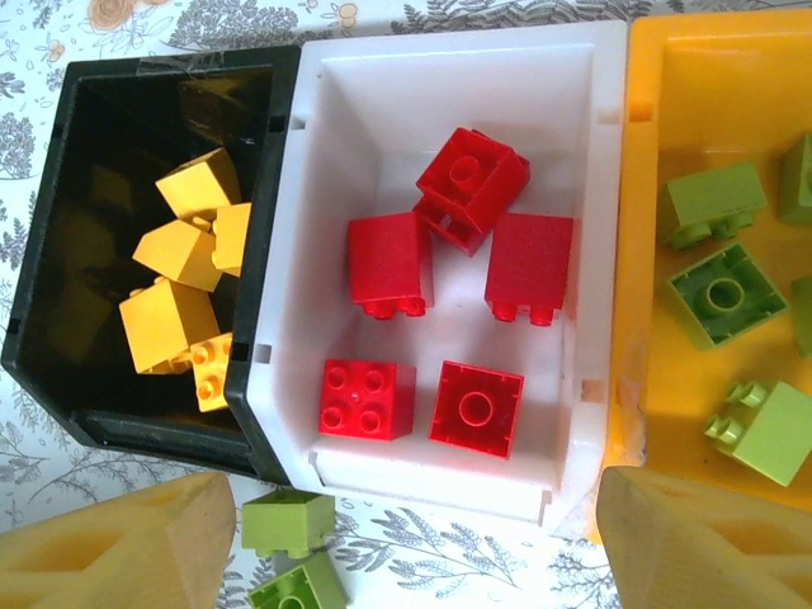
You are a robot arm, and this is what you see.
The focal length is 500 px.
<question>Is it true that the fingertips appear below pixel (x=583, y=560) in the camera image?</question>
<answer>No</answer>
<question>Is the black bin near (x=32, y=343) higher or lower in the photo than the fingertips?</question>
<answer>Higher</answer>
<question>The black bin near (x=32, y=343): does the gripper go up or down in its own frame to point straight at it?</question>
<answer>Down</answer>
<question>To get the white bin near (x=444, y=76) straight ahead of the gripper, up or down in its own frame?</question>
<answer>Up</answer>
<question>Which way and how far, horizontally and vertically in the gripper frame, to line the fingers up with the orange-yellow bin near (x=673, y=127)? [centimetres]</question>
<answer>10.8 cm to the right, then 5.2 cm up</answer>
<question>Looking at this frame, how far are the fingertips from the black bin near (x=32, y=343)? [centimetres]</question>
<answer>Approximately 20.4 cm</answer>
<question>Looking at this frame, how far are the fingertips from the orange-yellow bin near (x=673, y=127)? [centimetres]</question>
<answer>Approximately 18.7 cm</answer>
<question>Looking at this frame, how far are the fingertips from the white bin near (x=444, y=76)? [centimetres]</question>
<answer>Approximately 15.7 cm</answer>
